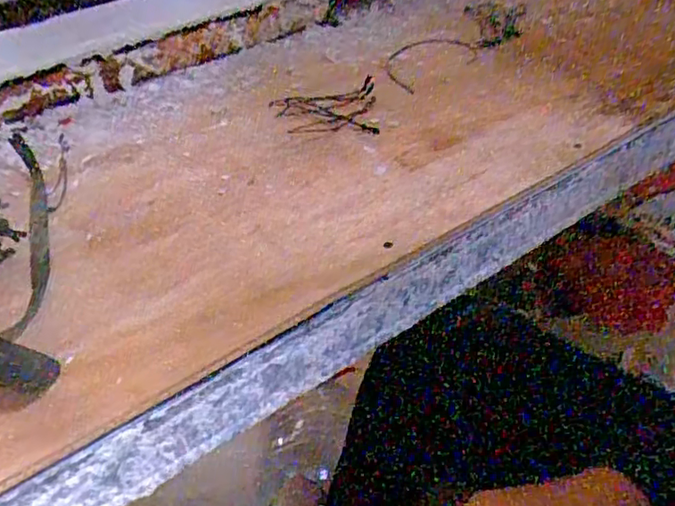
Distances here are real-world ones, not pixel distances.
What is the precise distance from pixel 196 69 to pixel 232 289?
409 millimetres

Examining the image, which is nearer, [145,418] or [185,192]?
[145,418]

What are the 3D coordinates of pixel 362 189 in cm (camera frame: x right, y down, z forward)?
(2.3, -5.7, 51.7)

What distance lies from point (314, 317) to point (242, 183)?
6.97 inches

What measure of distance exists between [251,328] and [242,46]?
487 millimetres

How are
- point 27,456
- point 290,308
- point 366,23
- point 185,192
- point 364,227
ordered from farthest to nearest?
1. point 366,23
2. point 185,192
3. point 364,227
4. point 290,308
5. point 27,456

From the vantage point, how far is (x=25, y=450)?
1.109ft

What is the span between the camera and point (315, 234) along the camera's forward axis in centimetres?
47.3

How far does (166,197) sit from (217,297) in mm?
151

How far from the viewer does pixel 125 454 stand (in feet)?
1.222

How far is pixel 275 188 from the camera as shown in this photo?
525 mm

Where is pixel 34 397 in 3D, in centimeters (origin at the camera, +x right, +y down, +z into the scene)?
(-19.0, 9.1, 36.1)

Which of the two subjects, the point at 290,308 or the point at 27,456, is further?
the point at 290,308

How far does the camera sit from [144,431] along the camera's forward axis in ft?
1.218

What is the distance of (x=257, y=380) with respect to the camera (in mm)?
416

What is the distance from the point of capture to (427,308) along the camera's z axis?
509 millimetres

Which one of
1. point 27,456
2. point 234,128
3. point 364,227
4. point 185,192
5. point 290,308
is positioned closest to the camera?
point 27,456

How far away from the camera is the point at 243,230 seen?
481 mm

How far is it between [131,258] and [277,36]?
0.446 m

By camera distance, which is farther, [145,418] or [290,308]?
[290,308]

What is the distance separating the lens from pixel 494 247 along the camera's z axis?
528 mm

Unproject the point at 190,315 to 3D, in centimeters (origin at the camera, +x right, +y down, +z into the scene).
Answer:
(-10.6, 4.5, 41.2)

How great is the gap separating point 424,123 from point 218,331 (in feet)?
1.092
